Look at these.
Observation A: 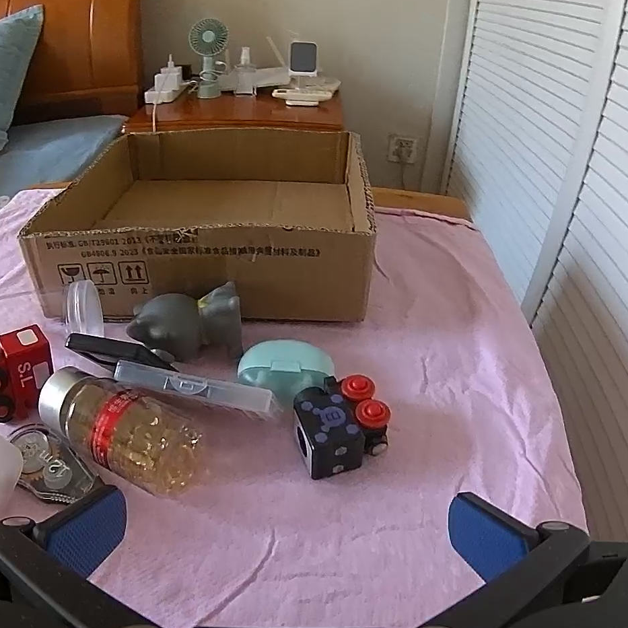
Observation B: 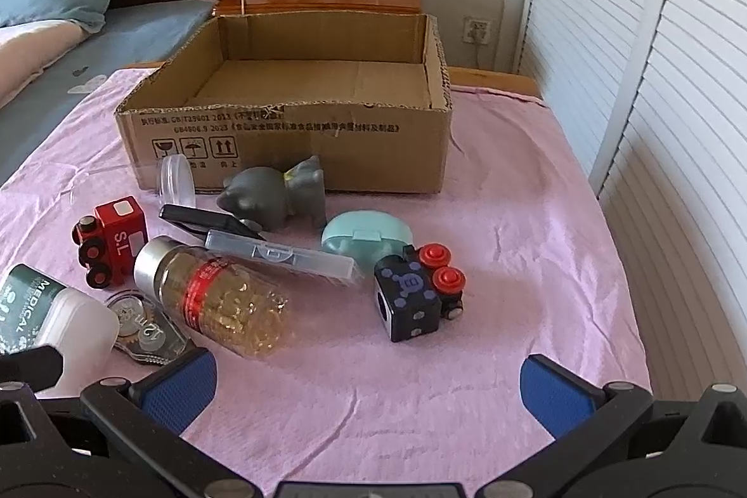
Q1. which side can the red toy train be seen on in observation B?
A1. Left.

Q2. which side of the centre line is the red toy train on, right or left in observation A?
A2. Left.

